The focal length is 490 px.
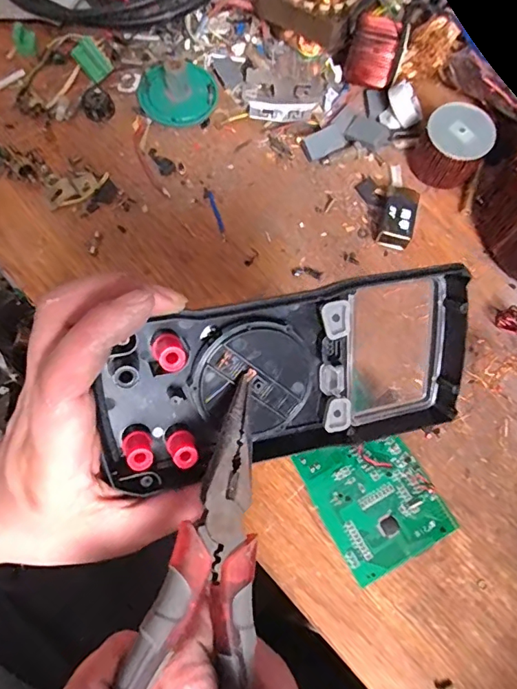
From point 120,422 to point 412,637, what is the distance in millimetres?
231

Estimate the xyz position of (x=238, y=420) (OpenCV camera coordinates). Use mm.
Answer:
(-8, 32, 201)

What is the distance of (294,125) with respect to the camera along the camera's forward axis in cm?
42.2

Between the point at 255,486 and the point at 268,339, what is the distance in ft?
0.49

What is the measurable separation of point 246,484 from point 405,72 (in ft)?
1.27

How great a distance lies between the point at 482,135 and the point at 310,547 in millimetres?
329

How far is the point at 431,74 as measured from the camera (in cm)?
44.1

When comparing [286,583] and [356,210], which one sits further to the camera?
[356,210]

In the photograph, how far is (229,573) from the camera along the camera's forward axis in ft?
0.58

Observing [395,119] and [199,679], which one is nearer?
[199,679]

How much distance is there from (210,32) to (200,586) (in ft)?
1.55

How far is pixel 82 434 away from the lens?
0.567ft

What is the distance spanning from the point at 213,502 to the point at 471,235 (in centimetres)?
31.8

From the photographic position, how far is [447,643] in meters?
0.30

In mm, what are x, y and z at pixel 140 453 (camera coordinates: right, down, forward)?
(-49, 45, 201)

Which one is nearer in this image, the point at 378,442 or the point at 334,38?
the point at 378,442

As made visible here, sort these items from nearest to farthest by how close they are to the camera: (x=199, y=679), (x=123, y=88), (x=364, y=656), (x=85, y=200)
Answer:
(x=199, y=679)
(x=364, y=656)
(x=85, y=200)
(x=123, y=88)

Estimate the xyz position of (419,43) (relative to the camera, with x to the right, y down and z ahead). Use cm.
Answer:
(13.8, -25.7, 42.0)

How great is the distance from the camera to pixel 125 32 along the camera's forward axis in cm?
45.0

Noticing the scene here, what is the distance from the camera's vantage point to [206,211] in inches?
15.77

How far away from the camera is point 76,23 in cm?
45.0

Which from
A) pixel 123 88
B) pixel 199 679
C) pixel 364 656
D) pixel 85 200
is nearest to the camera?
pixel 199 679

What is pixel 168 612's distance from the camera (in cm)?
16.4
